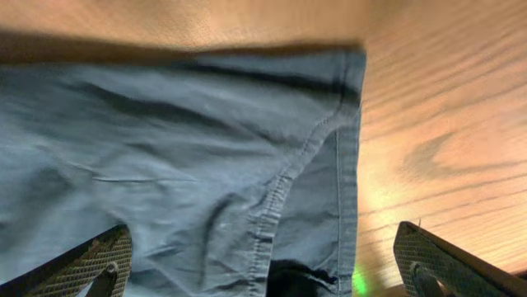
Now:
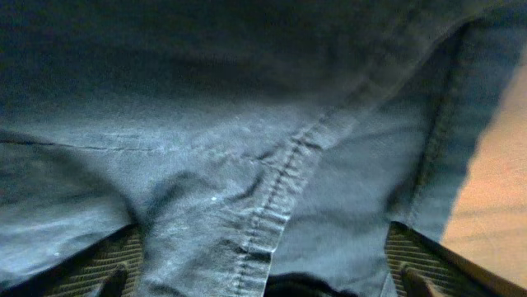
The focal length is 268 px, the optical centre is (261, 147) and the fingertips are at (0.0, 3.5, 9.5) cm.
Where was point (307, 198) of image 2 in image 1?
[288, 206]
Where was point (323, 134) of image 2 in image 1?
[291, 172]
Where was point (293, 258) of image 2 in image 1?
[285, 244]
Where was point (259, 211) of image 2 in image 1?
[265, 212]
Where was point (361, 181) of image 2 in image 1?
[312, 194]
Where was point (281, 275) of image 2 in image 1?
[279, 261]
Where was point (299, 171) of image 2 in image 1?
[283, 189]
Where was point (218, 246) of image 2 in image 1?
[244, 236]
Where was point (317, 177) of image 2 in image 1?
[291, 193]
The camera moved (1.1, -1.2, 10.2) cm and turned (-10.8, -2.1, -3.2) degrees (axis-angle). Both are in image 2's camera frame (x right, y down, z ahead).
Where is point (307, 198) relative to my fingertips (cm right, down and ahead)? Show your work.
Same point in image 1: (288, 206)
Lens distortion: small
With the camera's turn undone = (288, 206) rotated by (10.8, 2.1, 3.2) degrees = (295, 156)
Parallax in y = 156 - 198 = -42 px
Pixels from centre = 156 - 147 = 9 px
Depth = (focal length * move down - pixels from centre * move ahead) / parallax = (268 * (-1.2) - 9 * 10.2) / (-42) = (-321.6 - 91.8) / (-42) = -413.4 / (-42) = 9.8 cm
Right of the camera = (x - centre x) * depth / focal length = (307 - 261) * 9.8 / 268 = 1.7 cm
Down from the camera = (y - centre y) * depth / focal length = (198 - 147) * 9.8 / 268 = 1.9 cm
From the fingertips = (right, down, depth) - fingertips = (1.7, 1.9, 9.8) - (0.0, 3.5, 9.5) = (1.7, -1.6, 0.3) cm
Between the fingers? maybe
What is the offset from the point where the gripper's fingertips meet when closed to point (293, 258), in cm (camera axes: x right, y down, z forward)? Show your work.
Same point in image 1: (285, 244)
Lens distortion: small
With the camera's turn undone = (285, 244) rotated by (10.8, 2.1, 3.2) degrees = (290, 192)
Parallax in y = 192 - 258 = -66 px
Pixels from centre = 192 - 147 = 45 px
Depth = (focal length * move down - pixels from centre * move ahead) / parallax = (268 * (-1.2) - 45 * 10.2) / (-66) = (-321.6 - 459) / (-66) = -780.6 / (-66) = 11.8 cm
Right of the camera = (x - centre x) * depth / focal length = (293 - 261) * 11.8 / 268 = 1.4 cm
Down from the camera = (y - centre y) * depth / focal length = (258 - 147) * 11.8 / 268 = 4.9 cm
From the fingertips = (right, down, depth) - fingertips = (1.4, 4.9, 11.8) - (0.0, 3.5, 9.5) = (1.4, 1.4, 2.3) cm
Between the fingers? no
